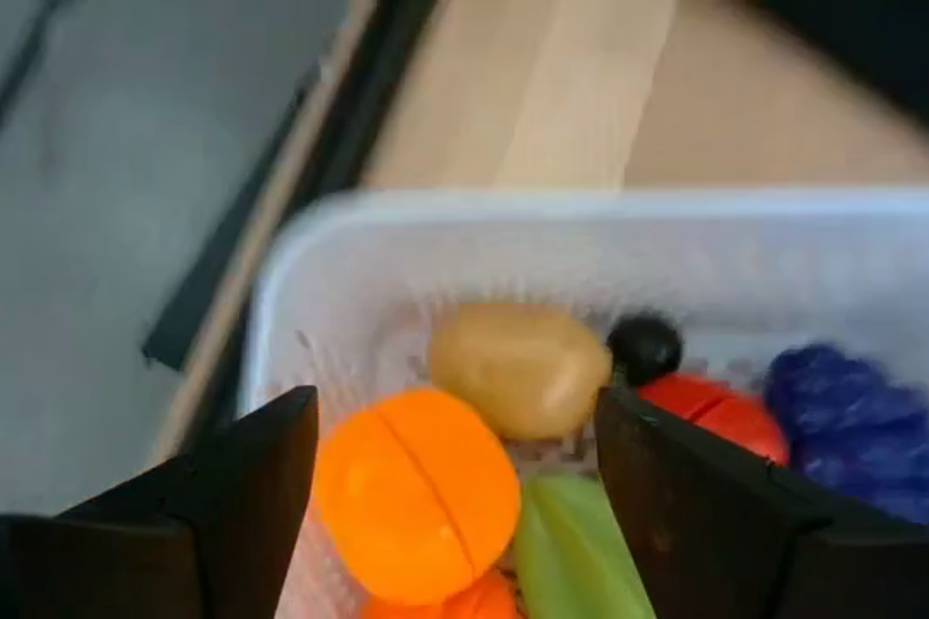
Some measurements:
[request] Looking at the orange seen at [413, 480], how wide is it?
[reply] I'd estimate 4.3 cm.
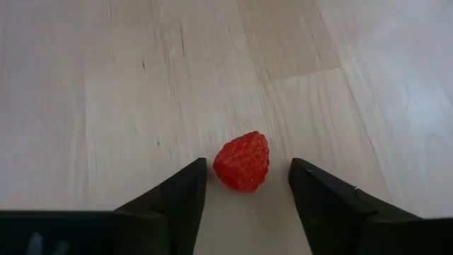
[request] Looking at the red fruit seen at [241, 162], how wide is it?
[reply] I'd estimate 2.4 cm.
